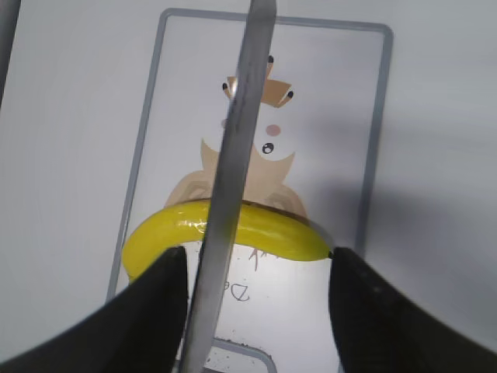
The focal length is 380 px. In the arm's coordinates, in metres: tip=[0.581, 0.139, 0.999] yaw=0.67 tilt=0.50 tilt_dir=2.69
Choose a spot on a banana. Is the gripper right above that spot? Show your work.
Banana: at (265, 229)
Going straight down, the gripper lands at: (308, 235)
Error right in the picture ≈ -0.035 m
Error up in the picture ≈ 0.005 m
Picture right, in the arm's axes = (cos(yaw), sin(yaw)) = (cos(0.67), sin(0.67)) = (0.784, 0.621)
Picture up, in the arm's axes = (-sin(yaw), cos(yaw)) = (-0.621, 0.784)
Move = error right × picture right + error up × picture up = -0.035 × (0.784, 0.621) + 0.005 × (-0.621, 0.784) = (-0.031, -0.018) m
Target = tip + move = (0.581, 0.139) + (-0.031, -0.018) = (0.550, 0.121) m
Distance to move = √((-0.031)² + (-0.018)²) = 0.036 m
Lined up (within 0.02 m)? 0.036 ≥ 0.02, so no
